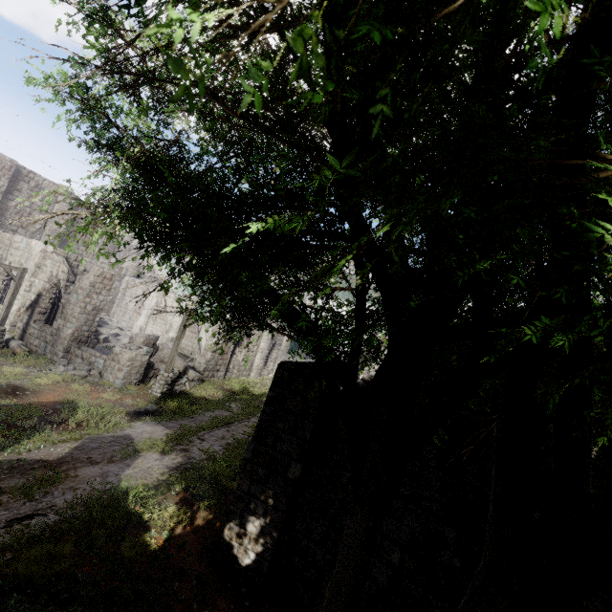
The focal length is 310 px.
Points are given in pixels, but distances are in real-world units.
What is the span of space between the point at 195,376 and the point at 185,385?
170 centimetres

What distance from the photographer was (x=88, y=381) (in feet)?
50.3

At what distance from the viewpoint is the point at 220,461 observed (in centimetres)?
1041

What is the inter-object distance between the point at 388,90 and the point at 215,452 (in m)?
13.0

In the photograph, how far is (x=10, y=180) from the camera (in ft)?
82.7

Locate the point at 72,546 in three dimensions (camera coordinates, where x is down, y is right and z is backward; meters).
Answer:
(4.64, -4.51, -5.90)

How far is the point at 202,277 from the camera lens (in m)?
3.25

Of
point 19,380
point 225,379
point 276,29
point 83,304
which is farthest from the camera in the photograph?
point 225,379

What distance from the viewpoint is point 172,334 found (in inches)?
1280

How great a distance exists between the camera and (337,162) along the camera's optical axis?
1.18 meters

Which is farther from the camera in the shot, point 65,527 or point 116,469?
point 116,469

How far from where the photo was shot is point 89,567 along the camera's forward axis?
582 centimetres

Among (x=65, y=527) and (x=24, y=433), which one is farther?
(x=24, y=433)

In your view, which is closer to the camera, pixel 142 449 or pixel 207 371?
pixel 142 449

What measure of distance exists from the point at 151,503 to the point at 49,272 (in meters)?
18.5

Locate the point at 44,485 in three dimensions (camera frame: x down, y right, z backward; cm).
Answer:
(432, -630, -737)

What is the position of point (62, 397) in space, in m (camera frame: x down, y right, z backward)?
(3.77, -10.06, -12.65)

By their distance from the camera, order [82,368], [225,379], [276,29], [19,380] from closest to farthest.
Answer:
1. [276,29]
2. [19,380]
3. [82,368]
4. [225,379]

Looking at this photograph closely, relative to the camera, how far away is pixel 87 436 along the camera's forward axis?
10.0 meters

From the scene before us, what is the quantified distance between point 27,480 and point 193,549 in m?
4.45

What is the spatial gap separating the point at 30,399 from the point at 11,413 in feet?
6.08

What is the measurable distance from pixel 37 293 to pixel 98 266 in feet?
50.8

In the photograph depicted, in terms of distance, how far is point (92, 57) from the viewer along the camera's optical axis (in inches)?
71.1
